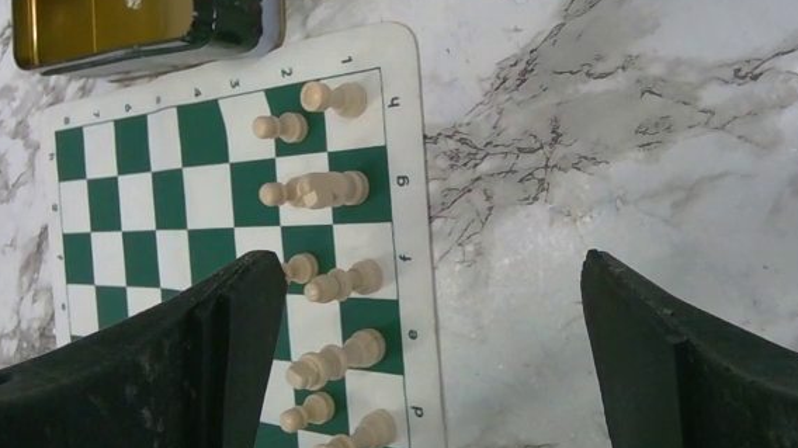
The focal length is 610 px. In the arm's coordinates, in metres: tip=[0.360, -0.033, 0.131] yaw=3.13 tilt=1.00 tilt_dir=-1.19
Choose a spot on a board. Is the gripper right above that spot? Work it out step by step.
Board: at (160, 165)
Going straight down, the gripper lands at: (585, 235)
Offset right in the image: about -0.269 m
Offset up in the image: about 0.038 m
Image right, in the arm's axes = (cos(yaw), sin(yaw)) = (cos(3.13), sin(3.13)) = (-1.000, 0.012)
Image up, in the arm's axes = (-sin(yaw), cos(yaw)) = (-0.012, -1.000)
Move = offset right * image right + offset up * image up = -0.269 * (-1.000, 0.012) + 0.038 * (-0.012, -1.000) = (0.269, -0.041) m
New position = tip + move = (0.360, -0.033) + (0.269, -0.041) = (0.629, -0.074) m
Distance to move = sqrt(0.269^2 + (-0.041)^2) = 0.272 m
Lined up (within 0.02 m)? 0.272 >= 0.02, so no
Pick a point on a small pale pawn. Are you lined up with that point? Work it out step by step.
Small pale pawn: at (358, 280)
Going straight down, the gripper lands at: (585, 235)
Offset right in the image: about -0.105 m
Offset up in the image: about -0.022 m
Image right, in the arm's axes = (cos(yaw), sin(yaw)) = (cos(3.13), sin(3.13)) = (-1.000, 0.012)
Image up, in the arm's axes = (-sin(yaw), cos(yaw)) = (-0.012, -1.000)
Move = offset right * image right + offset up * image up = -0.105 * (-1.000, 0.012) + (-0.022) * (-0.012, -1.000) = (0.105, 0.021) m
New position = tip + move = (0.360, -0.033) + (0.105, 0.021) = (0.465, -0.012) m
Distance to move = sqrt(0.105^2 + 0.021^2) = 0.107 m
Lined up (within 0.02 m)? 0.107 >= 0.02, so no
